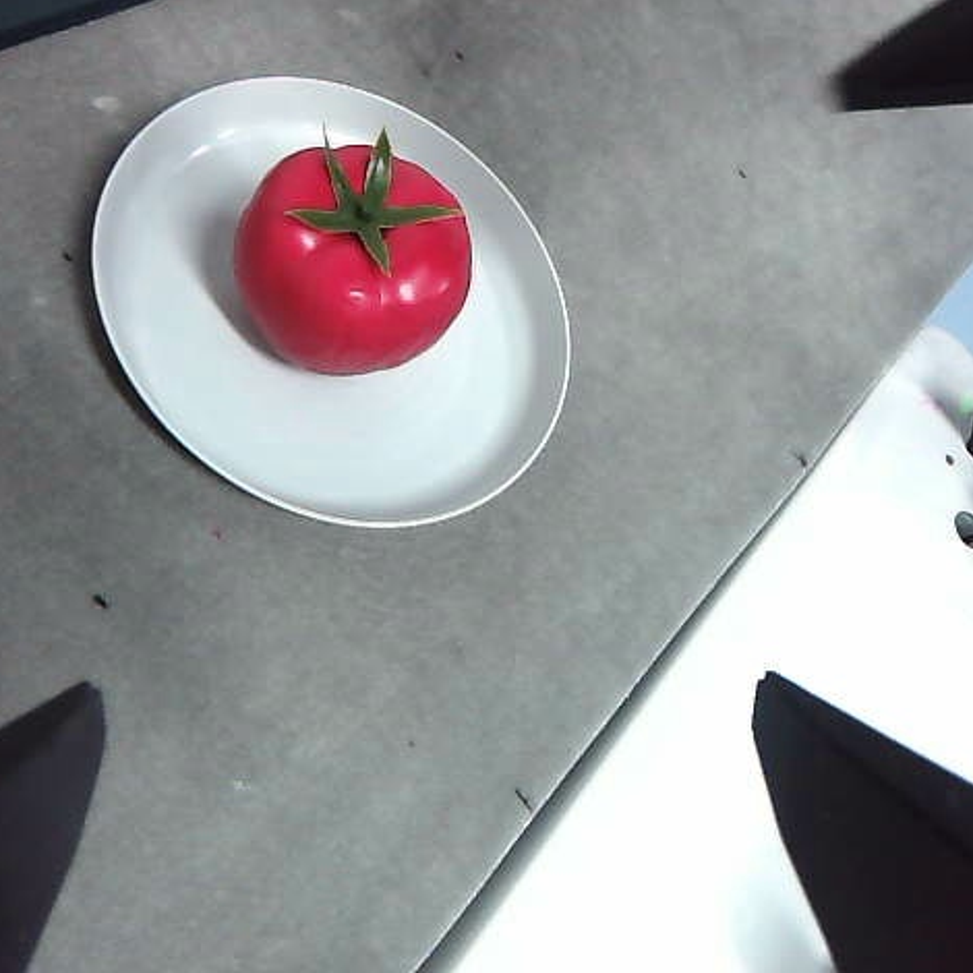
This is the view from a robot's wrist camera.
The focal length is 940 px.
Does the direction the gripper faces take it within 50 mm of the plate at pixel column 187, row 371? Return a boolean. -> false
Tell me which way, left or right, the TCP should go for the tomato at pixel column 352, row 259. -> left
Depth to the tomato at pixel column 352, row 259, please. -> 303 mm
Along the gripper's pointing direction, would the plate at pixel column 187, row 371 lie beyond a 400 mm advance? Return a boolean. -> false
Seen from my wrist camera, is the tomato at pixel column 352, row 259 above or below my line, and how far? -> 31 mm up
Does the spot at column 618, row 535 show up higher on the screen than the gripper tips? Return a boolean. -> true
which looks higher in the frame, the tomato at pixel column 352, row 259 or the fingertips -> the tomato at pixel column 352, row 259
